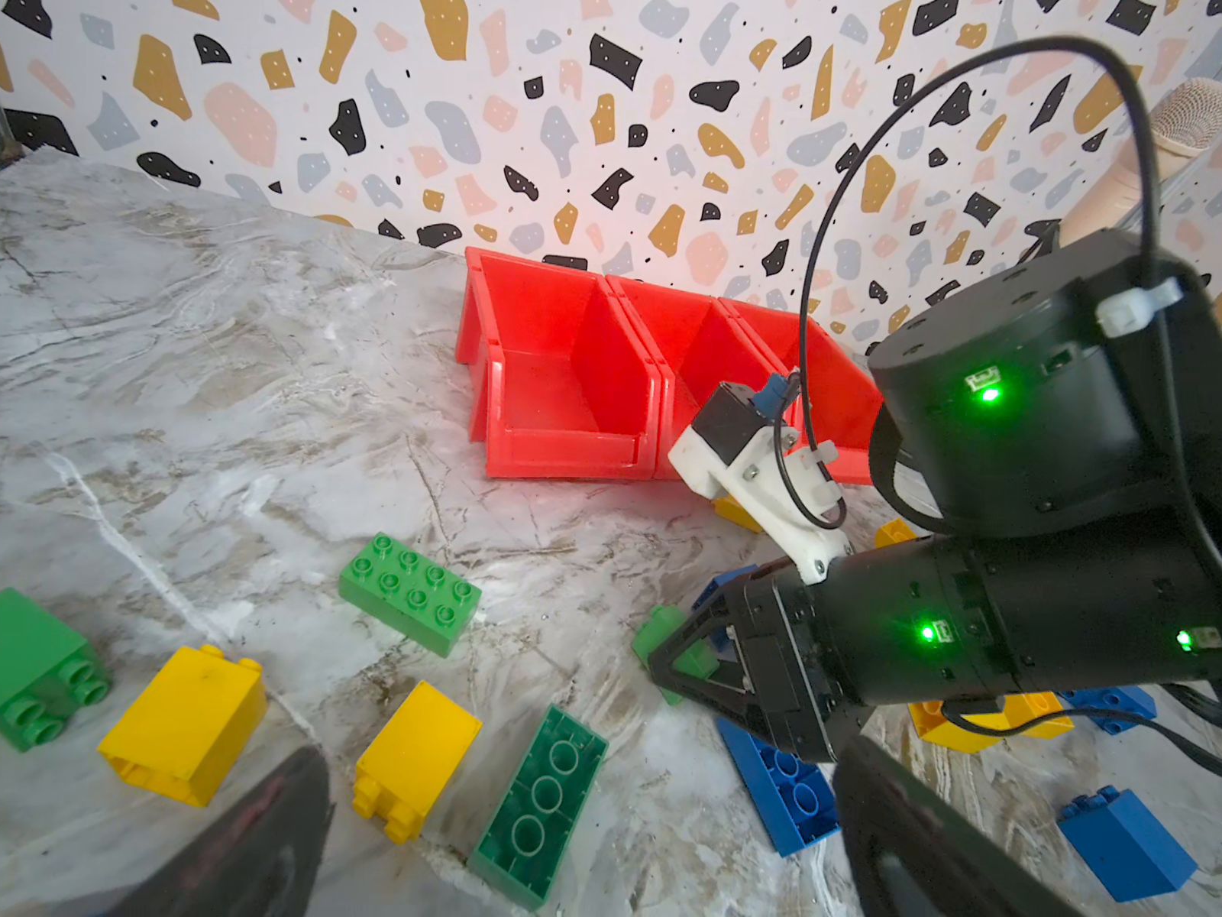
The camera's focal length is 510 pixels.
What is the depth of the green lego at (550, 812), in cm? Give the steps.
Physical size ≈ 3.1 cm
Opposite edges: (509, 790), (575, 825)
Size in pixels = √((575 - 509)² + (825 - 790)²) = 75 px
Distance from the camera = focal length · physical size / size in pixels = 510 · 3.1 / 75 = 21.1 cm
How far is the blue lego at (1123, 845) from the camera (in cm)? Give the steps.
Physical size ≈ 4.4 cm
Opposite edges: (1092, 871), (1156, 819)
Size in pixels = √((1156 - 1092)² + (871 - 819)²) = 82 px
Distance from the camera = focal length · physical size / size in pixels = 510 · 4.4 / 82 = 27.4 cm
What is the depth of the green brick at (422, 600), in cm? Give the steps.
Physical size ≈ 6.5 cm
Opposite edges: (353, 560), (466, 626)
Size in pixels = √((466 - 353)² + (626 - 560)²) = 131 px
Distance from the camera = focal length · physical size / size in pixels = 510 · 6.5 / 131 = 25.3 cm
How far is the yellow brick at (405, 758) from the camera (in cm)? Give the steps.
Physical size ≈ 3.2 cm
Opposite edges: (376, 737), (444, 786)
Size in pixels = √((444 - 376)² + (786 - 737)²) = 84 px
Distance from the camera = focal length · physical size / size in pixels = 510 · 3.2 / 84 = 19.4 cm
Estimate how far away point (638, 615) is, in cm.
31.4
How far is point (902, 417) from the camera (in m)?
0.156
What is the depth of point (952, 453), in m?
0.147
